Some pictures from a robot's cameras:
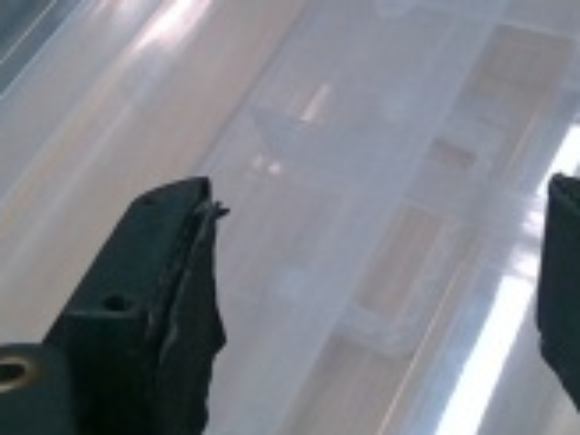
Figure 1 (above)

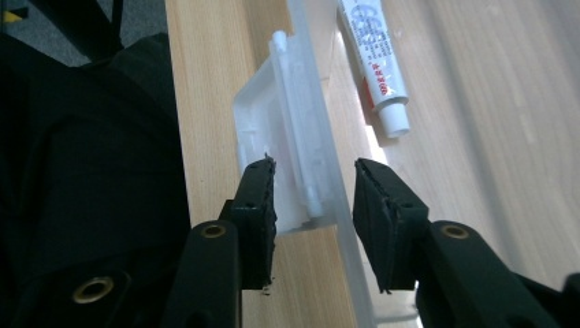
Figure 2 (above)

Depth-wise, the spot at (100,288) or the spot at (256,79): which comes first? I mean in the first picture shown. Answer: The spot at (100,288), by the look of it.
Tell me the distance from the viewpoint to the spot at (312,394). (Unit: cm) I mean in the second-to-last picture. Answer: Depth: 33.0 centimeters.
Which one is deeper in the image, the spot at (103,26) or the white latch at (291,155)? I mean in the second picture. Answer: The spot at (103,26) is farther.
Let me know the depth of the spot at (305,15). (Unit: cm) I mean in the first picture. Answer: 44.4 centimeters.
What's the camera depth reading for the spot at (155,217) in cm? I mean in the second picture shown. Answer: Roughly 21.8 centimeters from the viewpoint.
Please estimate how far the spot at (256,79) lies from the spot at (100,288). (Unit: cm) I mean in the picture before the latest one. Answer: It's about 35.9 centimeters.
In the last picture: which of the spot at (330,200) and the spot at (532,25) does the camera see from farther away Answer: My answer is the spot at (532,25).
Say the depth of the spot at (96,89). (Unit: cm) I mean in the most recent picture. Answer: Approximately 23.5 centimeters.
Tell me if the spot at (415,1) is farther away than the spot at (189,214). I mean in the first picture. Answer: Yes
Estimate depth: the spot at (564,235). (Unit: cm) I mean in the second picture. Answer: About 16.6 centimeters.
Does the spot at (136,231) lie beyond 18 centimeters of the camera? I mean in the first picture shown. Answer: No
